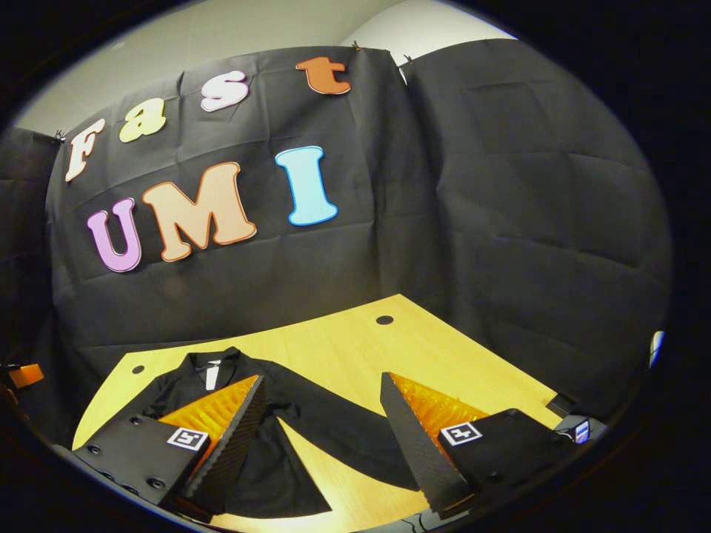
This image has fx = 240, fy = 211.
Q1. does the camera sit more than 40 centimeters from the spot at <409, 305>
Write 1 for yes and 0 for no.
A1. 1

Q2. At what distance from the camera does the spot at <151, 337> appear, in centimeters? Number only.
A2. 67.8

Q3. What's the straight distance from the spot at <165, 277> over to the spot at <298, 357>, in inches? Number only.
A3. 23.0

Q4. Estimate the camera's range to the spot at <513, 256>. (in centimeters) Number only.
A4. 78.8

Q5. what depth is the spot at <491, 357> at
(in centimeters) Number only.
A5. 46.4

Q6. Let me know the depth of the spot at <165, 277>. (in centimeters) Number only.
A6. 67.2

